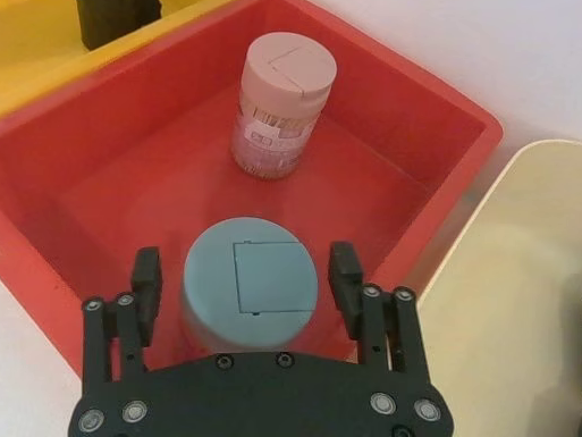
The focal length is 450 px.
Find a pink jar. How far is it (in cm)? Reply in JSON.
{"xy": [279, 108], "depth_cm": 23.5}
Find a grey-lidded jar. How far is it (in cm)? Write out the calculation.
Location: (250, 284)
Edge pixels: (183, 284), (318, 284)
Span in the image = 318 - 183 = 135 px
Real span ≈ 4.9 cm
Depth = focal length × real span / span in the image = 450 × 4.9 / 135 = 16.3 cm
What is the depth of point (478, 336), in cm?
24.7
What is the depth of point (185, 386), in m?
0.107
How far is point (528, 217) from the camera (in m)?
0.279
